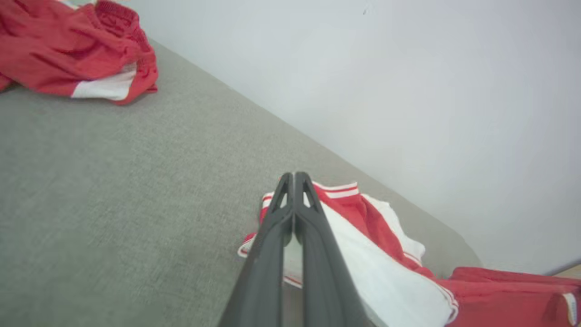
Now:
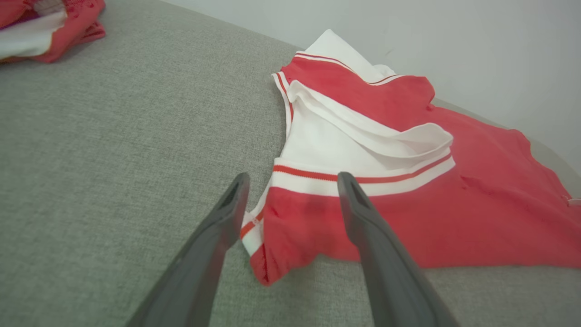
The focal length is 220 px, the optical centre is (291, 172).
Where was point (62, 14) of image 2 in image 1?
[134, 73]
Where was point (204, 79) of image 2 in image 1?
[220, 141]
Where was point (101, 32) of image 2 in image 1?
[155, 89]
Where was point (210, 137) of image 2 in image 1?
[219, 183]
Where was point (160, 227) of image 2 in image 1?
[182, 236]
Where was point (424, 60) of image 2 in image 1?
[375, 151]
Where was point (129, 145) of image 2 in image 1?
[169, 178]
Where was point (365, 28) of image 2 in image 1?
[336, 119]
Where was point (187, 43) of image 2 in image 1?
[211, 110]
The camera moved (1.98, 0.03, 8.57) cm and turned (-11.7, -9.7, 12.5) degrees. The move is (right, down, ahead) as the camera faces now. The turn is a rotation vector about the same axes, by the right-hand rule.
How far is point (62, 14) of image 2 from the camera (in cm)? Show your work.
Match in image 1: (134, 73)
Lens distortion: too large to triangulate
Depth by eye ≈ 15.6 cm
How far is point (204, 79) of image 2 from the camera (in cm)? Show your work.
Match in image 1: (220, 141)
Lens distortion: small
Corrected for the turn = (220, 141) rotated by (11.7, 9.7, -12.5) degrees = (247, 108)
Shift in x = 247 - 204 = 43 px
Pixels from centre = 247 - 291 = -44 px
Depth = (focal length · move right - pixels from centre · move ahead) / shift = (220 · 1.98 - (-44) · 8.57) / 43 = (435.6 - (-377.08)) / 43 = 812.68 / 43 = 18.9 cm
